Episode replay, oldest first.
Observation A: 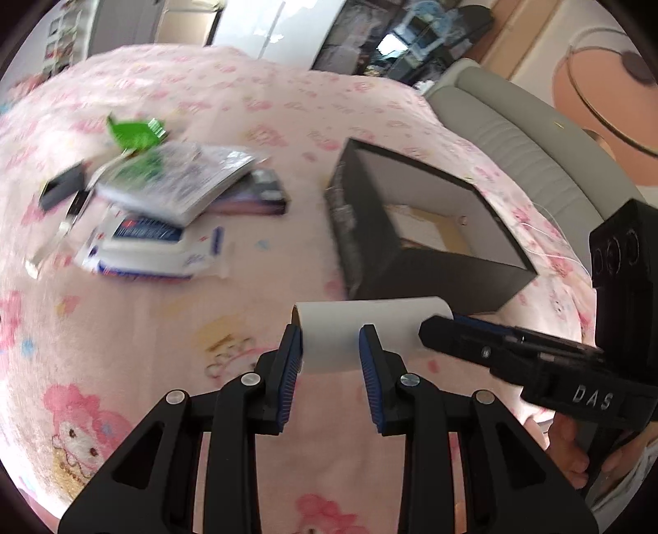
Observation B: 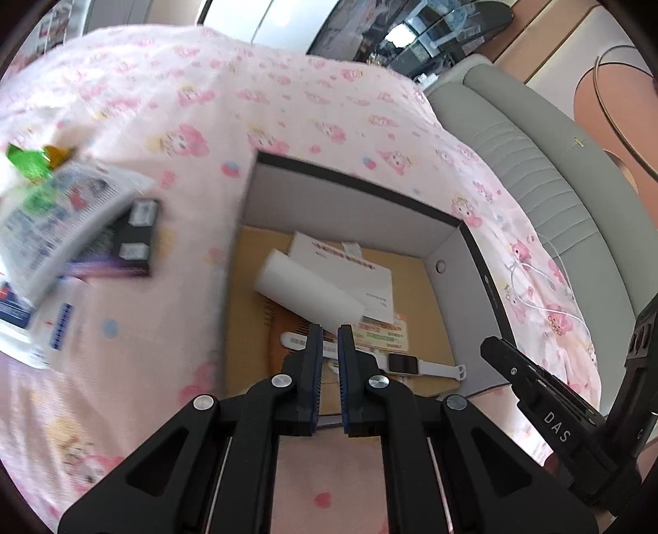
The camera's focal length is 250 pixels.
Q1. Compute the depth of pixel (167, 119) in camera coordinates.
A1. Approx. 304 mm.

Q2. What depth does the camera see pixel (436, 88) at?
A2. Approx. 940 mm.

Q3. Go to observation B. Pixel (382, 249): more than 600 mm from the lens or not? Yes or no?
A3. No.

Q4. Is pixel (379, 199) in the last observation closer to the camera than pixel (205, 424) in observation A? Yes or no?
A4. No.

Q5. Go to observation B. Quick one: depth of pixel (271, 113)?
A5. Approx. 461 mm.

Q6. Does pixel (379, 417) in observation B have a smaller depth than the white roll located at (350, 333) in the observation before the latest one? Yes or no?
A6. Yes.

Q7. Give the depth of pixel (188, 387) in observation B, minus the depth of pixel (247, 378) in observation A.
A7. 92 mm.

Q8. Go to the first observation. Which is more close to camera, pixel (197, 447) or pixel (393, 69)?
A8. Pixel (197, 447).

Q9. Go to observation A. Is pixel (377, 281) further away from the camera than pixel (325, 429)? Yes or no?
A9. Yes.

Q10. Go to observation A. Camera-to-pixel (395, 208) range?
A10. Approx. 438 mm.

